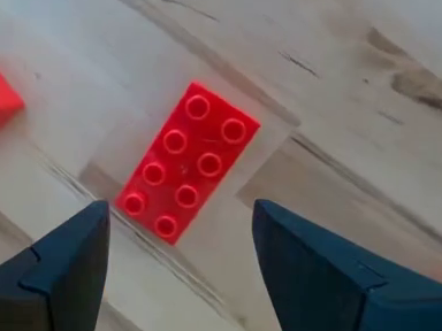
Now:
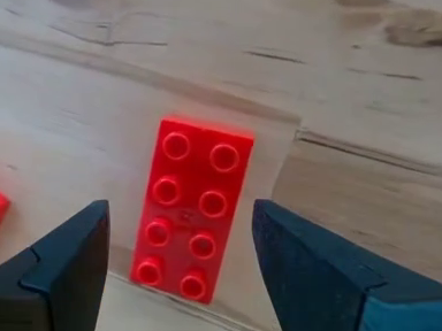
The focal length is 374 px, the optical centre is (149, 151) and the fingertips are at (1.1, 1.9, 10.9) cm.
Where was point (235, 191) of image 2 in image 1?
[231, 161]
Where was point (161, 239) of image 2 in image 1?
[155, 179]
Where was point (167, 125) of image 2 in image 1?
[195, 88]
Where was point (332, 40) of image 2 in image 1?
[349, 69]
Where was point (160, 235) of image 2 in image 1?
[155, 175]
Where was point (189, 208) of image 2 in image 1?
[188, 162]
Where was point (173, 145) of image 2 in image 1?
[194, 106]
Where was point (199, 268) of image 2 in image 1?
[177, 213]
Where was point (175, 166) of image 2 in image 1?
[190, 123]
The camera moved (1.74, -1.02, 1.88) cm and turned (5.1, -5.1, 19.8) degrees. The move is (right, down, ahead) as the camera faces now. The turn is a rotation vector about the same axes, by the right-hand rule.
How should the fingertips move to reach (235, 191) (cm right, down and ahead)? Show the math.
In image 1: (231, 161)
Lens distortion: small
With the camera's turn undone = (231, 161) rotated by (-5.1, 5.1, -19.8) degrees = (271, 159)
Disparity in x = 271 - 235 = 36 px
Pixels from centre = 271 - 149 = 122 px
Depth = (focal length × move right - pixels from centre × move ahead) / disparity = (374 × 1.74 - 122 × 1.88) / 36 = (650.76 - 229.36) / 36 = 421.4 / 36 = 11.7 cm
Right of the camera = (x - centre x) × depth / focal length = (235 - 149) × 11.7 / 374 = 2.7 cm
Down from the camera = (y - centre y) × depth / focal length = (191 - 151) × 11.7 / 374 = 1.3 cm
Offset = (right, down, depth) - fingertips = (2.7, 1.3, 11.7) - (1.1, 1.9, 10.9) = (1.6, -0.6, 0.8) cm
Between the fingers? maybe
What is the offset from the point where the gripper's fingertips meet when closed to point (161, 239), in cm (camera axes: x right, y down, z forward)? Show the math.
In image 1: (155, 179)
Lens distortion: small
With the camera's turn undone = (155, 179) rotated by (-5.1, 5.1, -19.8) degrees = (203, 203)
Disparity in x = 203 - 161 = 42 px
Pixels from centre = 203 - 149 = 54 px
Depth = (focal length × move right - pixels from centre × move ahead) / disparity = (374 × 1.74 - 54 × 1.88) / 42 = (650.76 - 101.52) / 42 = 549.24 / 42 = 13.1 cm
Right of the camera = (x - centre x) × depth / focal length = (161 - 149) × 13.1 / 374 = 0.4 cm
Down from the camera = (y - centre y) × depth / focal length = (239 - 151) × 13.1 / 374 = 3.1 cm
Offset = (right, down, depth) - fingertips = (0.4, 3.1, 13.1) - (1.1, 1.9, 10.9) = (-0.7, 1.2, 2.2) cm
Between the fingers? no
